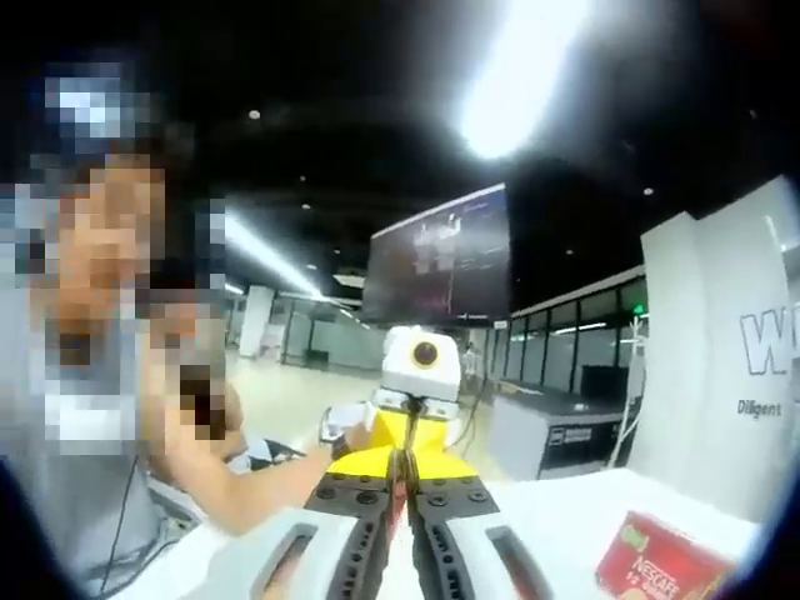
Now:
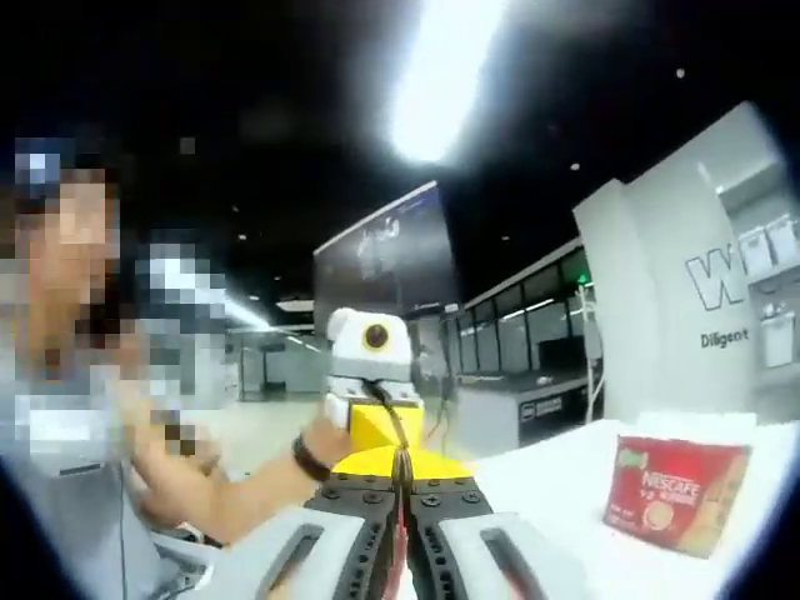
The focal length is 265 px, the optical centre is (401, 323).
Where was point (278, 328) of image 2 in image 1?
[331, 299]
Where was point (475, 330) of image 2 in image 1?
[525, 338]
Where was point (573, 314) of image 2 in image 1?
[623, 342]
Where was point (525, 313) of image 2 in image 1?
[577, 331]
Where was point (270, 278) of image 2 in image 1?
[330, 250]
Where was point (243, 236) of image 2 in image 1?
[307, 206]
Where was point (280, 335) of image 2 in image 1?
[332, 306]
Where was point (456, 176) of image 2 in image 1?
[526, 181]
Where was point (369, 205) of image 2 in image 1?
[434, 196]
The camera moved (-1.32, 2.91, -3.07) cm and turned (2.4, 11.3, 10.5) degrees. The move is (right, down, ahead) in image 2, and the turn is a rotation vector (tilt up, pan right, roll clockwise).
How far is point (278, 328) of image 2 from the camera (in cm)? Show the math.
In image 1: (331, 299)
Lens distortion: too large to triangulate
Depth by eye ≈ 466.9 cm
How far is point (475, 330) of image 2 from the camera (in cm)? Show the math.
In image 1: (525, 338)
Lens distortion: too large to triangulate
Depth by eye ≈ 525.7 cm
